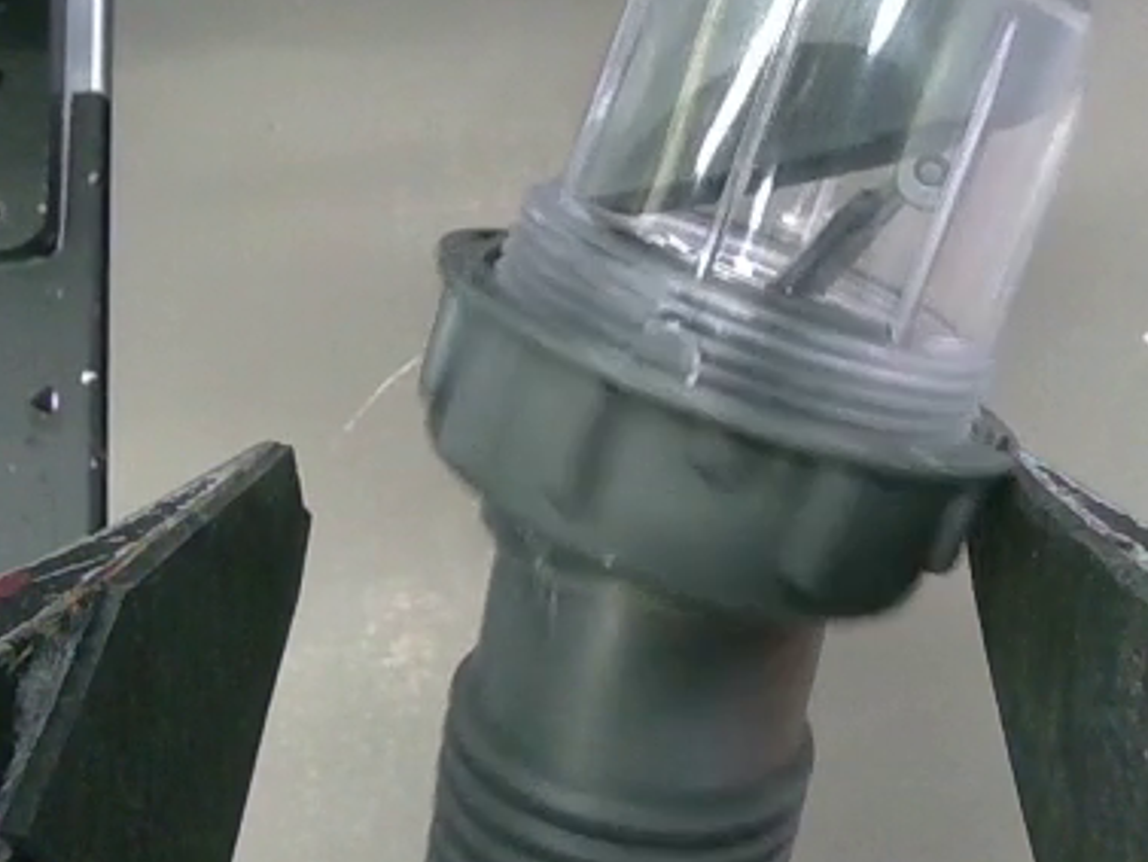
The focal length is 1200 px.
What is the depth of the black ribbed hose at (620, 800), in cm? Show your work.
Real size ≈ 4.0 cm
Opposite edges: (439, 774), (794, 825)
Size in pixels = √((794 − 439)² + (825 − 774)²) = 359 px
Depth = focal length × real size / size in pixels = 1200 × 4.0 / 359 = 13.4 cm
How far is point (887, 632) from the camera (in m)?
0.308
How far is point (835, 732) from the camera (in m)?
0.299
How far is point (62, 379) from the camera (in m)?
0.305
